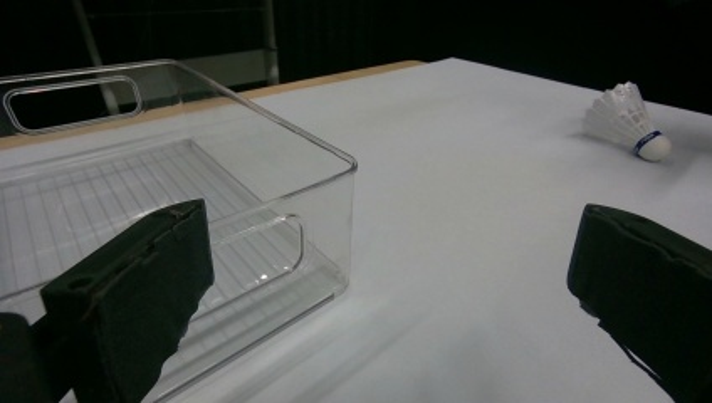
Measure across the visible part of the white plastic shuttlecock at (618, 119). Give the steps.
True size ≈ 7.3 cm
Endpoints: (603, 94), (640, 156)
Size in the image = √((640 − 603)² + (156 − 94)²) = 72 px
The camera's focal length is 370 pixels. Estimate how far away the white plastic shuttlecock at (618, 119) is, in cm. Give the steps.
Distance from the camera = focal length × true size ÷ size in the image = 370 × 7.3 ÷ 72 = 37.5 cm
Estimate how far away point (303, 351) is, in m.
0.17
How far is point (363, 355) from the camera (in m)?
0.17
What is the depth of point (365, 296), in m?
0.20
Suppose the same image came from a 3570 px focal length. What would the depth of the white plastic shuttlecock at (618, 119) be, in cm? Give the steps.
Distance from the camera = focal length × true size ÷ size in the image = 3570 × 7.3 ÷ 72 = 362.0 cm
